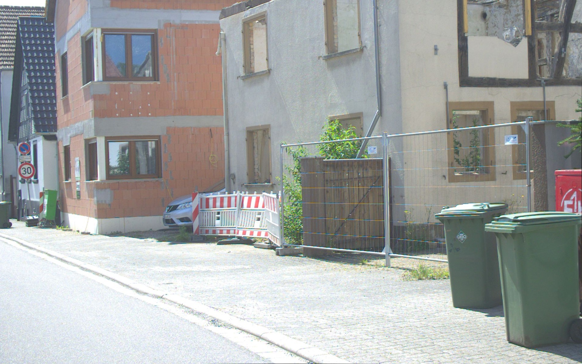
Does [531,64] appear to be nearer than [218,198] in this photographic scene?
Yes

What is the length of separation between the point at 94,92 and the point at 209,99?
11.2ft

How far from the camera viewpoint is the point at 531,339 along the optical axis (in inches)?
335

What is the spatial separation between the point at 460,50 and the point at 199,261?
6.07 metres

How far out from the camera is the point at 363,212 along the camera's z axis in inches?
728

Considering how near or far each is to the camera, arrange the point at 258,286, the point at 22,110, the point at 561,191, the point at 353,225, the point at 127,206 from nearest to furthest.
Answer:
1. the point at 561,191
2. the point at 258,286
3. the point at 353,225
4. the point at 127,206
5. the point at 22,110

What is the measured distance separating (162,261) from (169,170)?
1053cm

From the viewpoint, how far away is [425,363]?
321 inches

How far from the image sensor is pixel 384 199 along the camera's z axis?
18.7 m

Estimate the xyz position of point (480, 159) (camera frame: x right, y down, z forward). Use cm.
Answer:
(368, -37, 1993)

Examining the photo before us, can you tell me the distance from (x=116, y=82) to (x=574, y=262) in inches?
870

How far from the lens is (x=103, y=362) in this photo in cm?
853

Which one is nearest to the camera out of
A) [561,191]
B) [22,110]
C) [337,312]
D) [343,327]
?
[343,327]

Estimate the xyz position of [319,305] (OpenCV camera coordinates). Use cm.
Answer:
(35, 146, 1199)

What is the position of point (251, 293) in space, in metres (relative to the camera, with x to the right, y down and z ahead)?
(-0.48, 1.48, 13.44)

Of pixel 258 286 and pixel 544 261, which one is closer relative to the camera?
pixel 544 261

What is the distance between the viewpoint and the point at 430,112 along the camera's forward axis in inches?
733

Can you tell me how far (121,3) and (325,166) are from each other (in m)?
13.2

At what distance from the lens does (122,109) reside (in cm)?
2889

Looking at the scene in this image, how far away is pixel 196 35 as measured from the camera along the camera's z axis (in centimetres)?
2964

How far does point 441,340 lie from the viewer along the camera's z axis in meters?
9.15

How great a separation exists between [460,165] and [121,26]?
13.4 m

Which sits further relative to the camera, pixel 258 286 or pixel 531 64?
pixel 531 64
